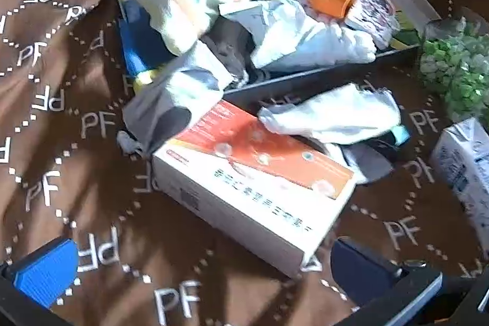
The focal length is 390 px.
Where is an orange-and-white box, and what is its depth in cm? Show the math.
Position in the image: (265, 188)
Edge pixels: (217, 228), (280, 135)
Span in the image = sqrt((280 - 217)^2 + (228 - 135)^2) = 112 px
Physical span: about 8.3 cm
Depth = focal length * physical span / span in the image = 390 * 8.3 / 112 = 28.9 cm
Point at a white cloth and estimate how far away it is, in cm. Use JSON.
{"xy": [291, 41], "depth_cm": 34.5}
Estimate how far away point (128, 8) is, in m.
0.40
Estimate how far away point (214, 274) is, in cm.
26.2
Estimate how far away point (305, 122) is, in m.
0.28
